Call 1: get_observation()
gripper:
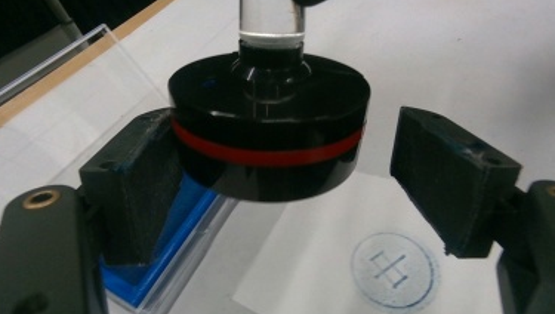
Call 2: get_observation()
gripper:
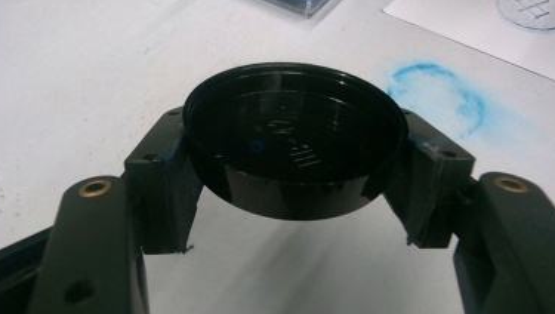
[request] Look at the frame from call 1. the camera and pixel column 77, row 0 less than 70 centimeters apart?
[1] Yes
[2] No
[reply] [2]
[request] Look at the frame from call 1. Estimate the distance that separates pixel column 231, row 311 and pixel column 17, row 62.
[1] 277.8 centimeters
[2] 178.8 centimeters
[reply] [2]
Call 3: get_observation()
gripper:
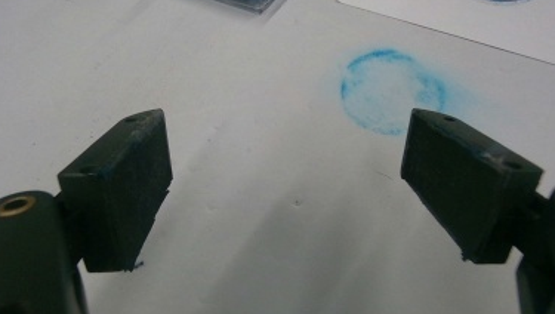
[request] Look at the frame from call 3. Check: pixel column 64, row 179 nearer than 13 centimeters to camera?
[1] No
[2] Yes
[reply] [2]
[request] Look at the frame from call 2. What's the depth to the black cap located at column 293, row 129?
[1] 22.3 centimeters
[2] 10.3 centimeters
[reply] [2]
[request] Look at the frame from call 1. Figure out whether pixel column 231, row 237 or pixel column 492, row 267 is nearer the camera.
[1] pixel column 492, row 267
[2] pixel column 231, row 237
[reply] [1]
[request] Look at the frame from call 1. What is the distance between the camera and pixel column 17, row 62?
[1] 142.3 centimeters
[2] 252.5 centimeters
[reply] [1]
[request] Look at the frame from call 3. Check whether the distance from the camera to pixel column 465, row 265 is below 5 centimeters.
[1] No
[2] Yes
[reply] [1]
